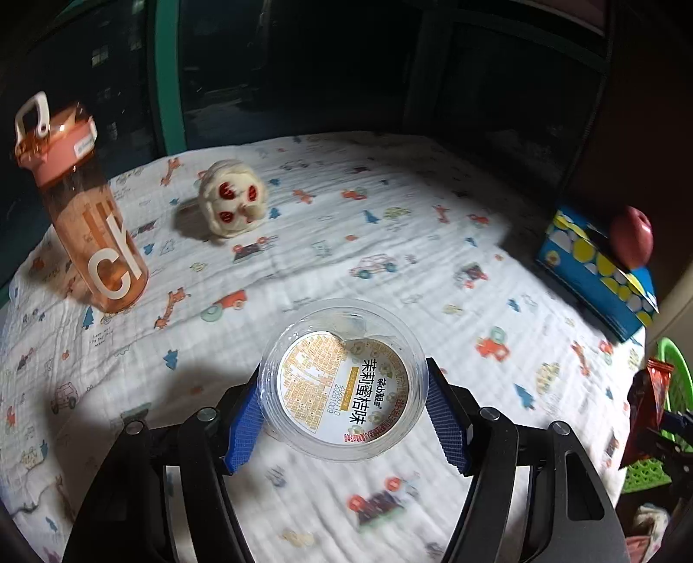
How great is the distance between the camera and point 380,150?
1.678 feet

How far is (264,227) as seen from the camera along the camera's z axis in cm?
31.3

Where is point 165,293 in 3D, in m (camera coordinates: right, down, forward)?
(-0.189, -0.001, 0.235)

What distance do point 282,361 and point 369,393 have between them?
38 mm

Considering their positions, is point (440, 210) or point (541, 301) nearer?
point (541, 301)

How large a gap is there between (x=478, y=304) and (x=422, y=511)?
0.212 meters

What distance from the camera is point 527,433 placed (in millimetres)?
63

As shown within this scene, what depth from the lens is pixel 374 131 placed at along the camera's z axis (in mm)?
594

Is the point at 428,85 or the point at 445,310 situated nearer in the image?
the point at 445,310

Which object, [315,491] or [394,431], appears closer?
[394,431]

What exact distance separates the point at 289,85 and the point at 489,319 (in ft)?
1.708

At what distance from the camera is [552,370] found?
0.704ft

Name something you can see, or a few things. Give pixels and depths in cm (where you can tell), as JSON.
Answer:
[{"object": "clear plastic cup", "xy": [342, 381]}, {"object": "cream plush ball", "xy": [231, 208], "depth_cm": 25.6}, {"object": "orange water bottle", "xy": [82, 212]}]

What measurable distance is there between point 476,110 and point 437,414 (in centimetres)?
74.1

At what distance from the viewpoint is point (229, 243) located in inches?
11.44

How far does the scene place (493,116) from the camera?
1.592 feet

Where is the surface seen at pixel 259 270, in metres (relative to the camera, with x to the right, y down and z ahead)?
(-0.090, -0.025, 0.268)

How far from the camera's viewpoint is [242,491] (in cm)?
13.6
